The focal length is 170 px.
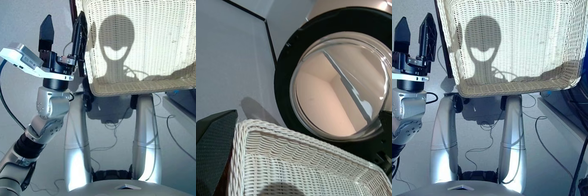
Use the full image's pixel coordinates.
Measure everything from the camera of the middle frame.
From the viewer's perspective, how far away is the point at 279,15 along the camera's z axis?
1.469 metres

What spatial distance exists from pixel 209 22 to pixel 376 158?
1.248m

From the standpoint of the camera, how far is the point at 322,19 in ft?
1.448

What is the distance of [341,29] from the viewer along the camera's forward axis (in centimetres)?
42.0

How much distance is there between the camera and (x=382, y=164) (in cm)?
44.8

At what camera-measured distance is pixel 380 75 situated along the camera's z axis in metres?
0.387

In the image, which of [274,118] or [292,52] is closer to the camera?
[292,52]

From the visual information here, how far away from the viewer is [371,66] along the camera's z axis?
0.389 metres

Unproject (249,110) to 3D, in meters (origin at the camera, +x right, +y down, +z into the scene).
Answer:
(-0.217, 0.060, 0.824)

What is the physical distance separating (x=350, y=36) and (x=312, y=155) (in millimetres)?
286

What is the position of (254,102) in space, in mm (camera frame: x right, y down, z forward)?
(-210, 21, 882)

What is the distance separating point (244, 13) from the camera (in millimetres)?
1594

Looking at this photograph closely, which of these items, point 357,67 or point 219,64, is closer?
point 357,67

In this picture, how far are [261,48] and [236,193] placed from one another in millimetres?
1268

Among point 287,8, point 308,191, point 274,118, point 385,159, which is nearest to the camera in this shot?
point 308,191

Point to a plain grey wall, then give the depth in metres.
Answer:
(204, 50), 0.918 metres

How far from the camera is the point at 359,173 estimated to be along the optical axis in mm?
412

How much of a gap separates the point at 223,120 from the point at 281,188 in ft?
0.774
